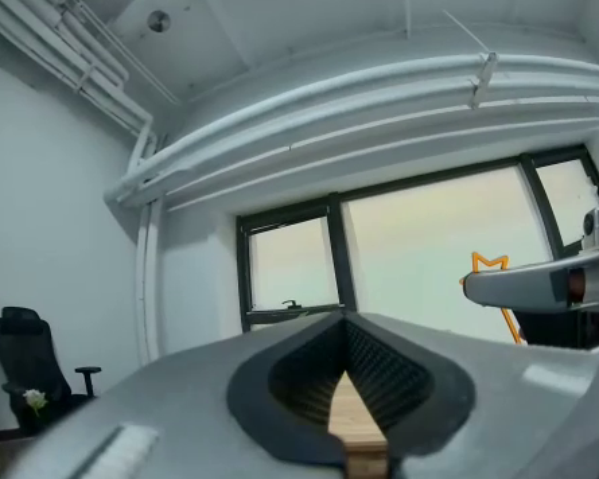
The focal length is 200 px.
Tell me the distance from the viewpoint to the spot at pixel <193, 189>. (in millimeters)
1691

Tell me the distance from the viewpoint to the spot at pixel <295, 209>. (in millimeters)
1616

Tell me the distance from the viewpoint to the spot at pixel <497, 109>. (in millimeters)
781

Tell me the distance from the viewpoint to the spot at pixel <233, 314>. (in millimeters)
1578

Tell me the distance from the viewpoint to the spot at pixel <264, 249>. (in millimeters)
1709

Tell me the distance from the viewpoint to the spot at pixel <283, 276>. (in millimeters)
1615

